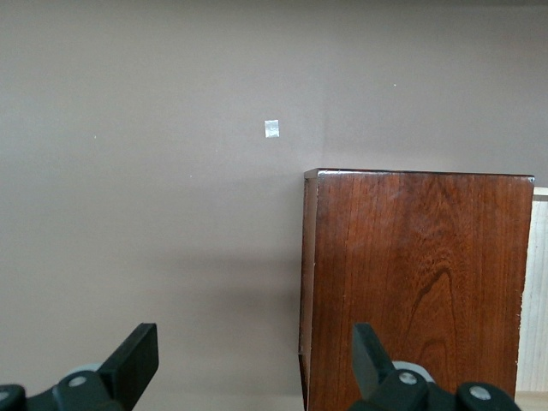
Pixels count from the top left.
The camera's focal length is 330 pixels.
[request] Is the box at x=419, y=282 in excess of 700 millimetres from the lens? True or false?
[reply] False.
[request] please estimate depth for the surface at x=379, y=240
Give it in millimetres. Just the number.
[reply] 389
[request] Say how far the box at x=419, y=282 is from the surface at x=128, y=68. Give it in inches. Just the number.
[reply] 22.5
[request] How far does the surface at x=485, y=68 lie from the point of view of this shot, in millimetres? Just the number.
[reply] 577
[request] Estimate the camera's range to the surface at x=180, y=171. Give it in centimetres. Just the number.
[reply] 58.8
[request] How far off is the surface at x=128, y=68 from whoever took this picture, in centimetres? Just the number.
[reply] 57.2
